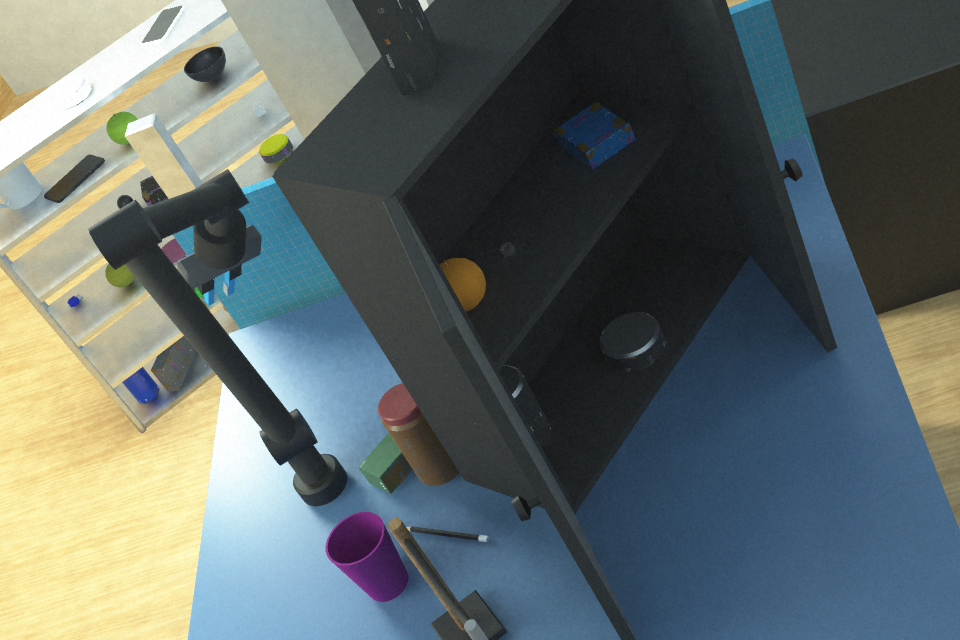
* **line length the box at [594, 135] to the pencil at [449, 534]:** 0.55 meters
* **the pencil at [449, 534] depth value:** 1.79 meters
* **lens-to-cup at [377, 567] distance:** 1.71 meters
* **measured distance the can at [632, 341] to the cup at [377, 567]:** 0.46 meters
